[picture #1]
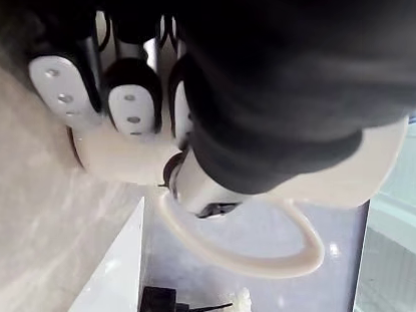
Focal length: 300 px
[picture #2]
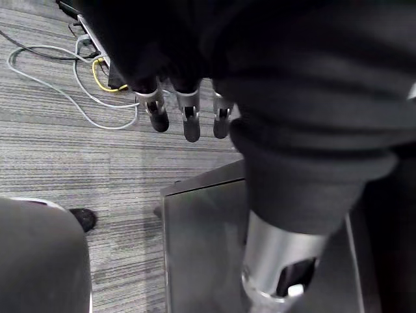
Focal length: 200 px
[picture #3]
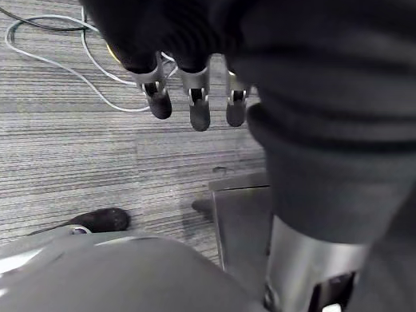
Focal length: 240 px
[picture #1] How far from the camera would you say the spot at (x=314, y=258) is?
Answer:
The camera is 0.228 metres from the spot at (x=314, y=258).
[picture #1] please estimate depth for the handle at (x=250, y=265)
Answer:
That's 0.241 metres.
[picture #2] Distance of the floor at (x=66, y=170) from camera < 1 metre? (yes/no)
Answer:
yes
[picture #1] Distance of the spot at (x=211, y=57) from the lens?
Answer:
The spot at (x=211, y=57) sits about 0.067 metres away.
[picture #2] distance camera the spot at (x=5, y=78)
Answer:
I'd estimate 0.526 metres.
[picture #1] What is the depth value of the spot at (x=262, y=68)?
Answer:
It's about 0.062 metres away.
